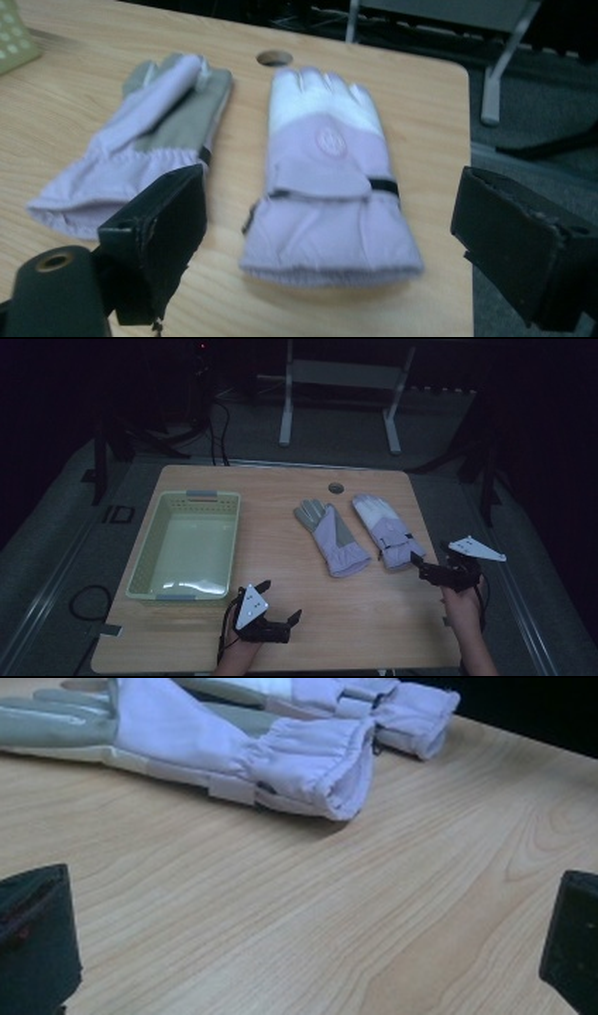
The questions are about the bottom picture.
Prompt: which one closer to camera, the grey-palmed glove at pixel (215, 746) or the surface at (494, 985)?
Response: That would be the surface at (494, 985).

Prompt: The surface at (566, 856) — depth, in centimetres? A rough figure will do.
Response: 27 cm from the camera.

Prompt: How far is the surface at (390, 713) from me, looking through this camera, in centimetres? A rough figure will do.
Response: Its depth is about 36 cm.

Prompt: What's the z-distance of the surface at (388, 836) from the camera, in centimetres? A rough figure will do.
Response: Approximately 27 cm.

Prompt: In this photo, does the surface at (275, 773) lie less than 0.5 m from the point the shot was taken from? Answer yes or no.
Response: Yes

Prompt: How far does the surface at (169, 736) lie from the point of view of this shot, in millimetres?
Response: About 268 mm from the camera.

